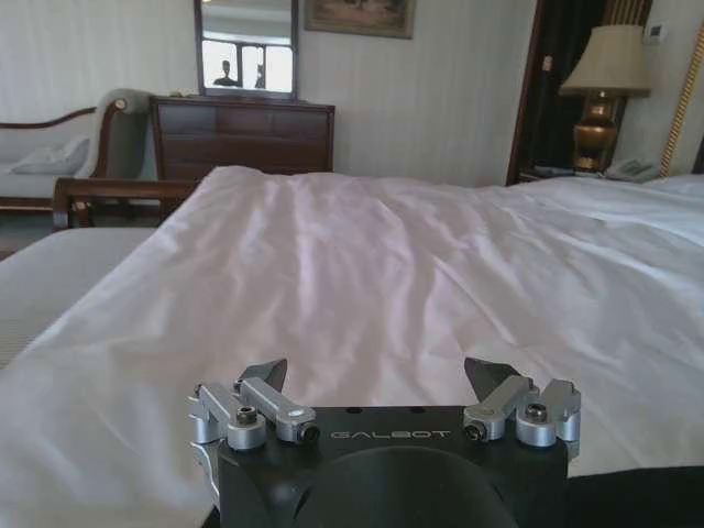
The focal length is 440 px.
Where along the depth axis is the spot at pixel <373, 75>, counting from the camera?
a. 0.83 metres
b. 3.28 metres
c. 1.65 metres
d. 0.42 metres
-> b
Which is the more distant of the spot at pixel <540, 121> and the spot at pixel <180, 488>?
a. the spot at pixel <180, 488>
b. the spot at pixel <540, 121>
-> b
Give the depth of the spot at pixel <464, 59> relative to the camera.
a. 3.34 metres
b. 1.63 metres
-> a
